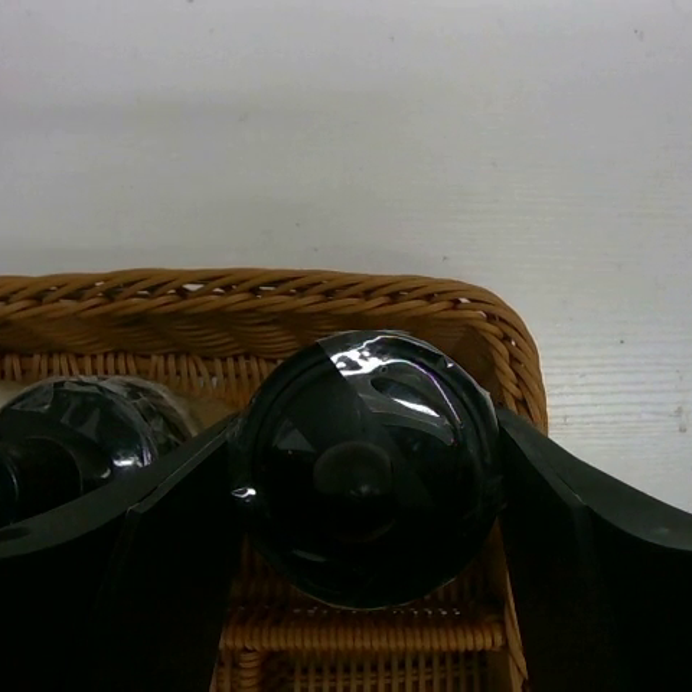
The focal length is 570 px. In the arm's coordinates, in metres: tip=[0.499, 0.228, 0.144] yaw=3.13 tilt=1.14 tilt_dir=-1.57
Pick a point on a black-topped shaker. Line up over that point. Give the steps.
Black-topped shaker: pixel (366, 462)
Spot straight below the gripper: (371, 424)
Offset right in the picture ≈ 0.001 m
Offset up in the picture ≈ -0.012 m
Picture right, in the arm's axes = (cos(yaw), sin(yaw)) = (cos(3.13), sin(3.13)) = (-1.000, 0.012)
Picture up, in the arm's axes = (-sin(yaw), cos(yaw)) = (-0.012, -1.000)
Move = offset right × picture right + offset up × picture up = 0.001 × (-1.000, 0.012) + (-0.012) × (-0.012, -1.000) = (-0.001, 0.012) m
Target = tip + move = (0.499, 0.228) + (-0.001, 0.012) = (0.498, 0.240) m
Length of the move = √((-0.001)² + 0.012²) = 0.012 m
Lined up before moving (within 0.02 m)? 0.012 < 0.02, so yes
